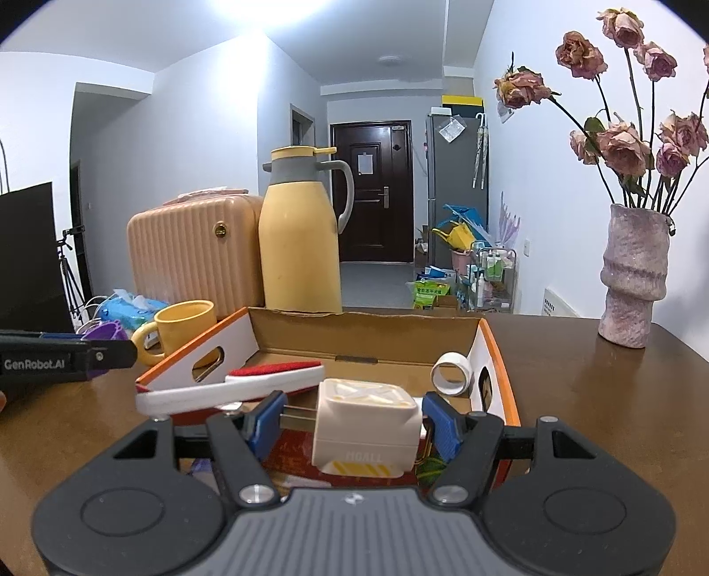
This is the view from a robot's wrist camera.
Q1. i need the depth for the point at [478, 83]
Measure in cm.
A1. The camera is 250 centimeters from the point at [478, 83].

Q2. Looking at this photo, is the point at [572, 398] or the point at [195, 142] farther from where the picture was taken?
A2. That's the point at [195, 142].

Q3. Estimate depth: the point at [417, 42]. Measure in cm.
A3. Its depth is about 251 centimeters.

Q4. From where this photo was taken, how far away is the point at [418, 291] in cm?
A4. It's roughly 277 centimeters from the lens.

Q5. Calculate the distance from the point at [478, 83] to the point at [418, 291]. Measure in cm.
A5. 224 centimeters or so.

Q6. Which one is less deep in the scene, the point at [559, 75] or the point at [247, 145]?
A6. Should be the point at [559, 75].

Q7. How far is the point at [247, 145] located from the point at [417, 42] in cm?
A7. About 211 centimeters apart.

